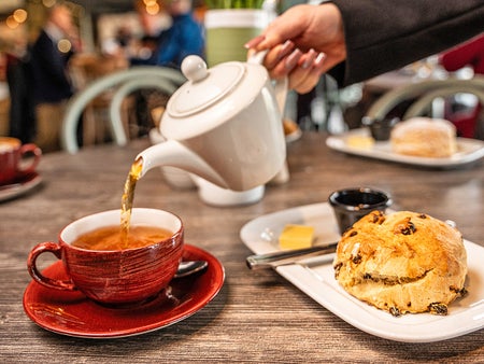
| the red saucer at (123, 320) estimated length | 14.3 centimeters |
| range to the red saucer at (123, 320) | 56.5 centimeters |
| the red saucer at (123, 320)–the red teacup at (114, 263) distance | 4.5 centimeters |
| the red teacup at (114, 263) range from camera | 55.2 centimeters |
